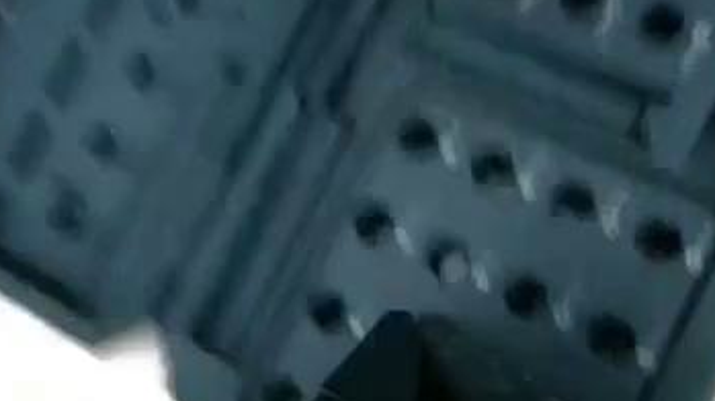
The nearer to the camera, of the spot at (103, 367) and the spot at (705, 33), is the spot at (705, 33).
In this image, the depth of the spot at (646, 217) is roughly five inches.
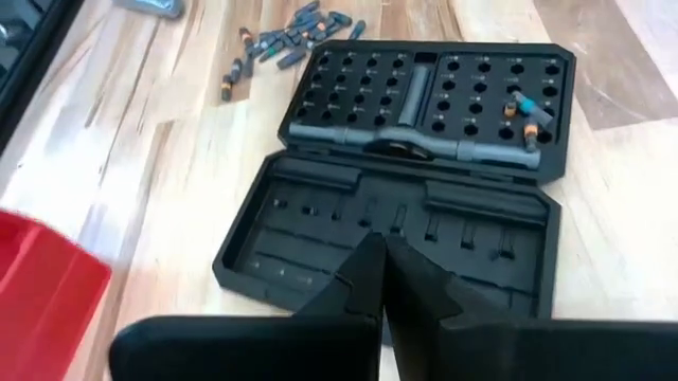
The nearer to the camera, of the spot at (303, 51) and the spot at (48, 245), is the spot at (48, 245).
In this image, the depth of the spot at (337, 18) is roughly eleven inches.
